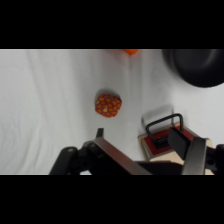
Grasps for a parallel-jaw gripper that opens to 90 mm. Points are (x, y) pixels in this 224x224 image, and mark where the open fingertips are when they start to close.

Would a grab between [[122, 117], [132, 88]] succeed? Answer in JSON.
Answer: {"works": false, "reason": "misses"}

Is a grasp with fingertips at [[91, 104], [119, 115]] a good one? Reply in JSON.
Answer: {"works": true}

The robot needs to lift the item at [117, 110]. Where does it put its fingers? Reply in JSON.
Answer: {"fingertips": [[92, 106], [125, 103]]}

